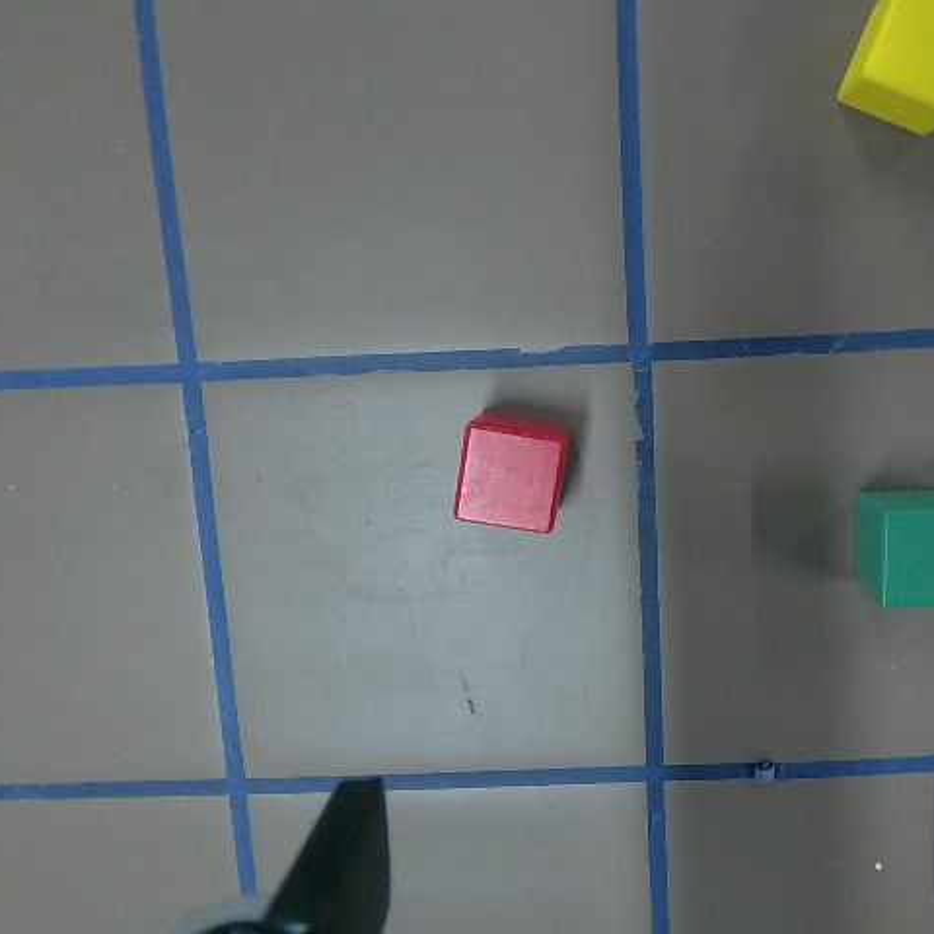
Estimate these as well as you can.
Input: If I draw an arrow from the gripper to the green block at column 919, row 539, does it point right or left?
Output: right
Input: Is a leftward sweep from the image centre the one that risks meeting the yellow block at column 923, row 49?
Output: no
